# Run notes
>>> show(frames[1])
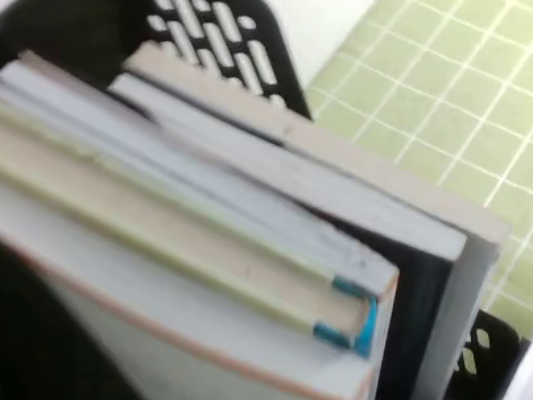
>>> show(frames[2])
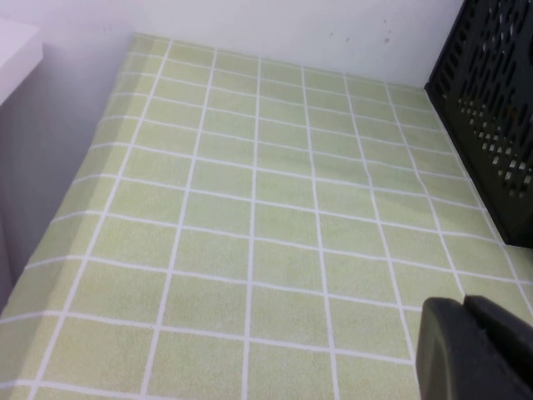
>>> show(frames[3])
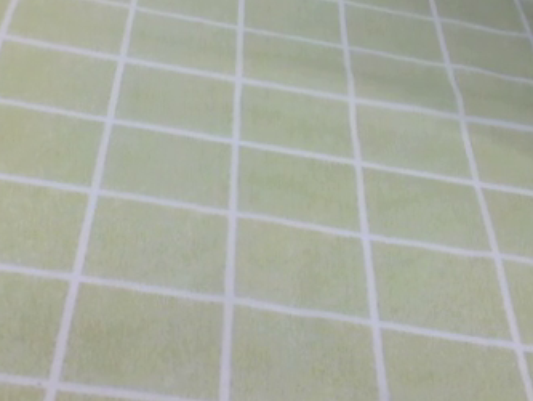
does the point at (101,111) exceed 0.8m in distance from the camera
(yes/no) no
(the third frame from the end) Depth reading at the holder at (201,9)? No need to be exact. 0.42m
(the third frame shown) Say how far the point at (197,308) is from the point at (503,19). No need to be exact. 0.25m
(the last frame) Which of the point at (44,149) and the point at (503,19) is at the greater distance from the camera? the point at (503,19)
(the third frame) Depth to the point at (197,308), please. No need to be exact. 0.30m
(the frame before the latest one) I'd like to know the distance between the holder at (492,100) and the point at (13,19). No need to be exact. 0.47m
